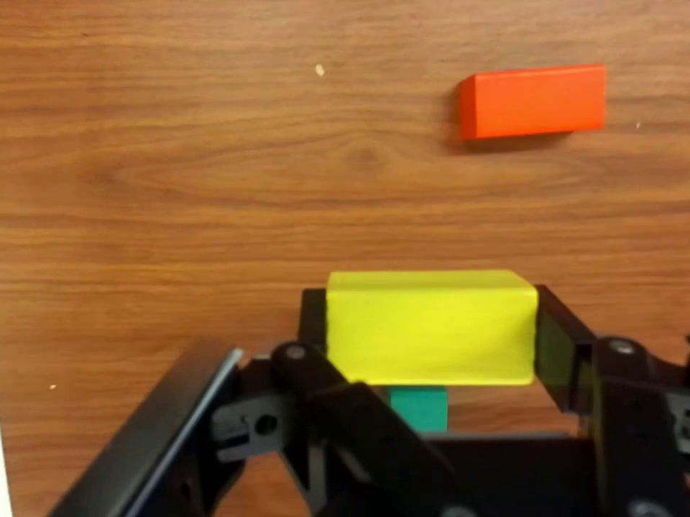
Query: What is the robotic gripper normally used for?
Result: Grasping and moving objects
Query: How far away does the green cube located at (424,411) sit from the point where this was shot (cm)?
Result: 26.3 cm.
Query: Under 21 cm from the camera, the surface at (86,246)? Answer yes or no.
Result: No.
Query: Checking: how far is the surface at (451,406) from the green cube located at (424,411) (cm)?
Result: 4.1 cm.
Query: Nearer to camera: the surface at (371,262), or the surface at (316,344)?
Result: The surface at (316,344).
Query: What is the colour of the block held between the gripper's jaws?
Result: Bright yellow
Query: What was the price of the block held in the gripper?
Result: The photo does not show what the block cost.
